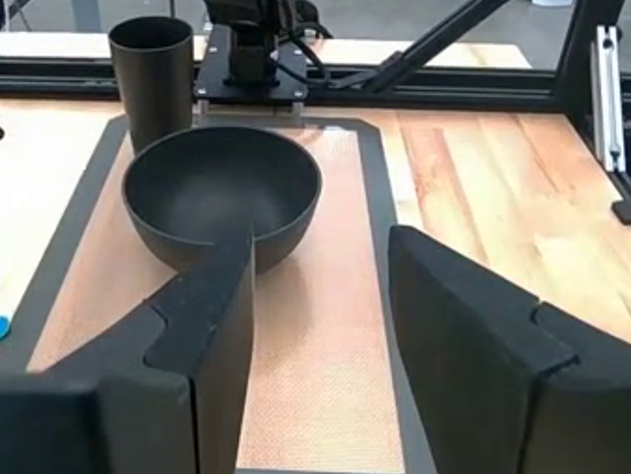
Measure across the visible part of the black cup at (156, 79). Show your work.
Actual size: about 6.9 cm
Edge pixels: (118, 89), (193, 71)
Apparent size = sqrt((193 - 118)^2 + (89 - 71)^2) = 77 px
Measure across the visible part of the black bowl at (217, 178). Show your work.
Actual size: about 14.6 cm
Edge pixels: (123, 196), (316, 201)
Apparent size = sqrt((316 - 123)^2 + (201 - 196)^2) = 193 px
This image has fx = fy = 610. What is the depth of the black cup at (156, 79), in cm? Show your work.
Distance from the camera = focal length * actual size / apparent size = 610 * 6.9 / 77 = 54.7 cm
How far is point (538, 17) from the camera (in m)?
3.090
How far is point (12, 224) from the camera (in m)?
0.524
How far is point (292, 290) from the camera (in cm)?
46.6
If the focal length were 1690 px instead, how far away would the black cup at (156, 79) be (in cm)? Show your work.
Distance from the camera = focal length * actual size / apparent size = 1690 * 6.9 / 77 = 151.4 cm
